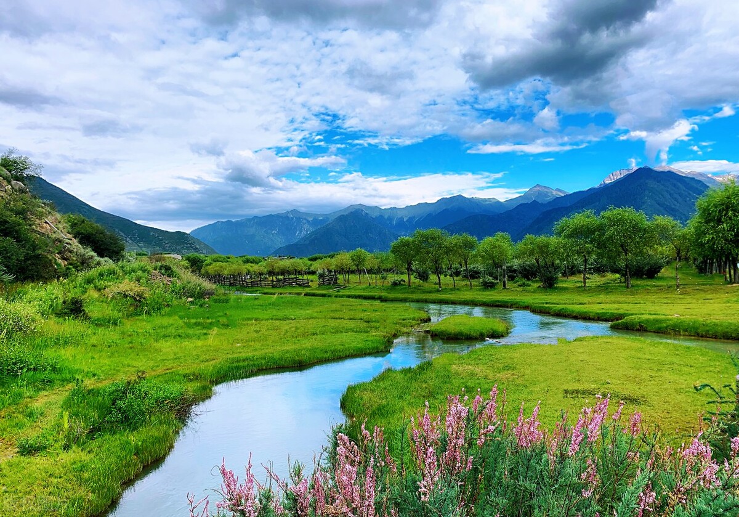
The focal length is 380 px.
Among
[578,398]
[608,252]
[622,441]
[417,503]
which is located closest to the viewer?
[417,503]

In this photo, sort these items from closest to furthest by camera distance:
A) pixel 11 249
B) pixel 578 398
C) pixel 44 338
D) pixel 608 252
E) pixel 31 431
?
1. pixel 31 431
2. pixel 578 398
3. pixel 44 338
4. pixel 11 249
5. pixel 608 252

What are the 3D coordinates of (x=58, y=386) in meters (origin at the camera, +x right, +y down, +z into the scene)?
(-11.80, 4.86, 14.56)

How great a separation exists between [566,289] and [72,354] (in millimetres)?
62647

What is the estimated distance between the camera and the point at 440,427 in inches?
193

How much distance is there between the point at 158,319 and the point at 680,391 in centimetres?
2882

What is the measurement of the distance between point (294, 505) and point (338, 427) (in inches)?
70.3

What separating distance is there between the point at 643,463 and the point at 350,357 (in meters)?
20.3

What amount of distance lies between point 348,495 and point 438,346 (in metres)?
23.7

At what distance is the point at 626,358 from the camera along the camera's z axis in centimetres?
1892

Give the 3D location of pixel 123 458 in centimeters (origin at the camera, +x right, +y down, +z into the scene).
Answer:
(-674, 547, 1052)

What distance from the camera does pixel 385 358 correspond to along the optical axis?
23.6m

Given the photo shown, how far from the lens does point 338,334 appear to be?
2922 centimetres

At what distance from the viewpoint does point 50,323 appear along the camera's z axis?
19.6m

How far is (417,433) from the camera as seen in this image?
478 cm

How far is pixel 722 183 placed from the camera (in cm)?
5328

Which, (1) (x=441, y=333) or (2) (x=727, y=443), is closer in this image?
(2) (x=727, y=443)

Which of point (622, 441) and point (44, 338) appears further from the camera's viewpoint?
point (44, 338)

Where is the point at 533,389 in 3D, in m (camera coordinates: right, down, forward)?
(6.21, 4.96, 14.54)

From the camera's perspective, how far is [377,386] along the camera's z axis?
16609 mm

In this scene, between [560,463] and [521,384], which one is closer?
[560,463]

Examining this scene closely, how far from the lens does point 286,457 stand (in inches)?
430

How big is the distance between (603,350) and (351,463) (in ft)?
65.6
